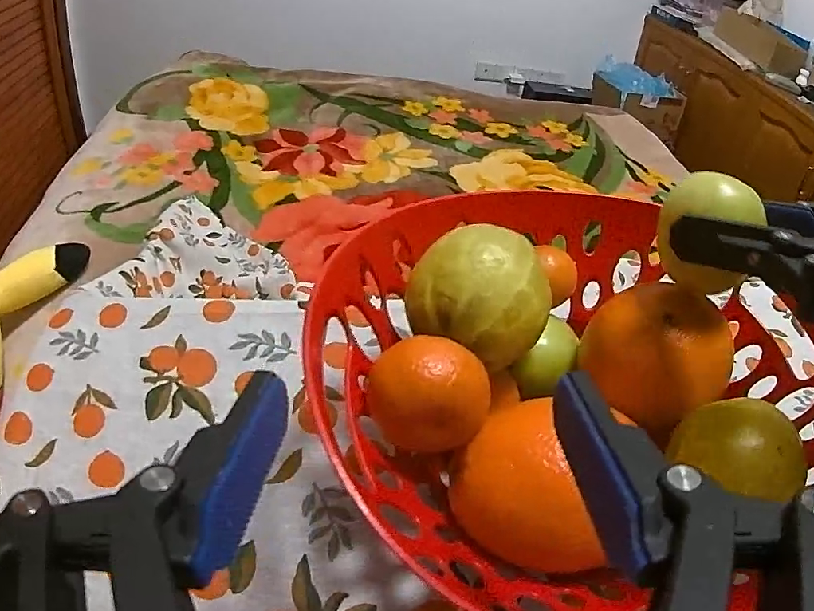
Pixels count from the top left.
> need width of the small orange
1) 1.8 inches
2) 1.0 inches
1
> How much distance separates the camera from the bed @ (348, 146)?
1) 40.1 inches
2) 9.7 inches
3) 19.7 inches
1
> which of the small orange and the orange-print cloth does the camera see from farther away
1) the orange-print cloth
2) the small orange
1
